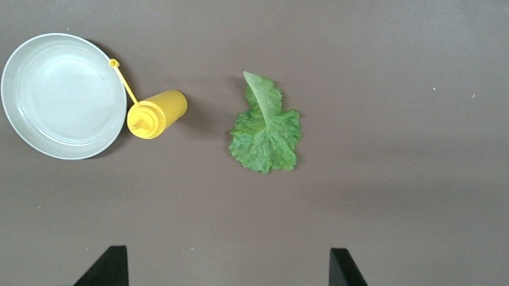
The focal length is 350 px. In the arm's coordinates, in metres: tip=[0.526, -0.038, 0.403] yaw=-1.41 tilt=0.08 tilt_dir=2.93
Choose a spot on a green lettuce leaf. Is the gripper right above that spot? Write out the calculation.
Green lettuce leaf: at (265, 130)
Where the gripper would land: (251, 122)
Gap right in the image ~ 0.021 m
Gap up in the image ~ -0.012 m
Image right, in the arm's axes = (cos(yaw), sin(yaw)) = (cos(-1.41), sin(-1.41)) = (0.160, -0.987)
Image up, in the arm's axes = (-sin(yaw), cos(yaw)) = (0.987, 0.160)
Move = gap right * image right + gap up * image up = 0.021 * (0.160, -0.987) + (-0.012) * (0.987, 0.160) = (-0.008, -0.023) m
Goal = tip + move = (0.526, -0.038) + (-0.008, -0.023) = (0.518, -0.061) m
Length of the move = sqrt((-0.008)**2 + (-0.023)**2) = 0.024 m
Lined up (within 0.02 m)? 0.024 >= 0.02, so no
